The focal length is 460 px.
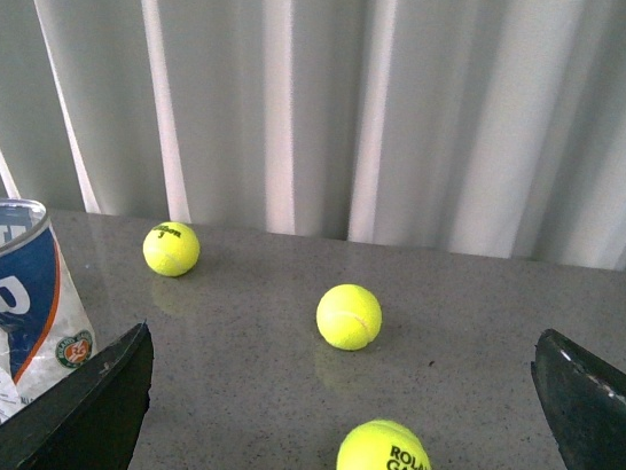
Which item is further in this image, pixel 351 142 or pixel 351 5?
pixel 351 142

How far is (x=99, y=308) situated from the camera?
532 mm

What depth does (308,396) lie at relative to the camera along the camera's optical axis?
433mm

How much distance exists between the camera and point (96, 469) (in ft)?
0.25

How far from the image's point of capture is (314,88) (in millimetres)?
584

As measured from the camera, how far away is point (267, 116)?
0.62 metres

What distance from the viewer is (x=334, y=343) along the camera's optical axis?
478mm

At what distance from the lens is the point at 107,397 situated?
0.08m

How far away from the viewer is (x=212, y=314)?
531mm

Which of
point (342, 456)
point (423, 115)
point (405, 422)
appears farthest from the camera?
point (423, 115)

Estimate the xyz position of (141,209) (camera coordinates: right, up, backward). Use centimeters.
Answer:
(-28.7, 4.3, -75.5)

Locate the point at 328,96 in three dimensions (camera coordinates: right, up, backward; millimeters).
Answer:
(20, 180, -597)

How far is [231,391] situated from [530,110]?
1.576 feet

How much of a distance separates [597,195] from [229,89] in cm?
52.1

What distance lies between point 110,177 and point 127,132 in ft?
0.26

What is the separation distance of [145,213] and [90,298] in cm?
24.0

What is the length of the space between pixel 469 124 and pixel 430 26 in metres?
0.14

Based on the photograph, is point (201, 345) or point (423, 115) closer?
point (201, 345)

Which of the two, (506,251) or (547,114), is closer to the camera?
(547,114)

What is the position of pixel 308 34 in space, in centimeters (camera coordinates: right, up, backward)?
(-0.5, 24.0, -54.6)

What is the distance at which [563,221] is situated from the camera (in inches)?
26.45

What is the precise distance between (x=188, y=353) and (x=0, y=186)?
52.6cm

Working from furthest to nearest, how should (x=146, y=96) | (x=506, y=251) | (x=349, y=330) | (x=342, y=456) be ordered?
(x=506, y=251), (x=146, y=96), (x=349, y=330), (x=342, y=456)
